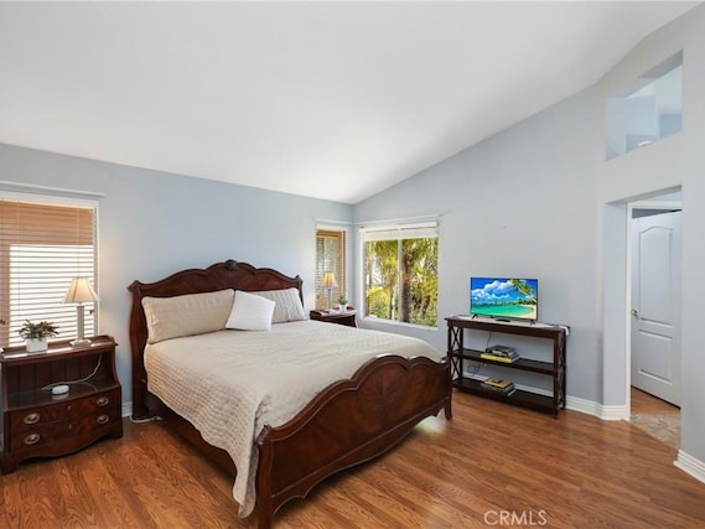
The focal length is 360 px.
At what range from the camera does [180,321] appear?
10.7 feet

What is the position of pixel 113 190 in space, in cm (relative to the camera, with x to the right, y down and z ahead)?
(-209, -65, 326)

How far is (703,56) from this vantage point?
2216 millimetres

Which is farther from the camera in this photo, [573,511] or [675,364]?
[675,364]

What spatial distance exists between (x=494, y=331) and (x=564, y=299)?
0.73 m

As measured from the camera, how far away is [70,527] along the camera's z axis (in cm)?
196

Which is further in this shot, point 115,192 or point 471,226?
point 471,226

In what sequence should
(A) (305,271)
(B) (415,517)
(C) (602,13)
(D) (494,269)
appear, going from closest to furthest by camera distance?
(B) (415,517), (C) (602,13), (D) (494,269), (A) (305,271)

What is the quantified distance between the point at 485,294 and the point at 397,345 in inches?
54.0

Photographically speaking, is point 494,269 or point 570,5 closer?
point 570,5

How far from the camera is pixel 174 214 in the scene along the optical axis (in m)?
3.63

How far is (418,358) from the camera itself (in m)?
2.83

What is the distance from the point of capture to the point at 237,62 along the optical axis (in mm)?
2319

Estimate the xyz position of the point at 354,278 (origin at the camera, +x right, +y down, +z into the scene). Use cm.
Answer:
(5, 21, 545)

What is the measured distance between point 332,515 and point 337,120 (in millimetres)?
2896

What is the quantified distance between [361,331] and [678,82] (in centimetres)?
365

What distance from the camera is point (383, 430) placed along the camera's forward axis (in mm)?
2522

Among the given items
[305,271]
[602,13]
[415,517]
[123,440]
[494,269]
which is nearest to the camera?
[415,517]

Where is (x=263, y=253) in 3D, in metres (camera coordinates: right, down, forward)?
(-1.06, -0.13, 4.38)

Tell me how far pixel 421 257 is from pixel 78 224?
3604mm

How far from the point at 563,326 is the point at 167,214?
4004mm

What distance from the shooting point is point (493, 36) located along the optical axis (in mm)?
2387

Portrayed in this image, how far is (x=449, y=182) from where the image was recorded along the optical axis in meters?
4.33
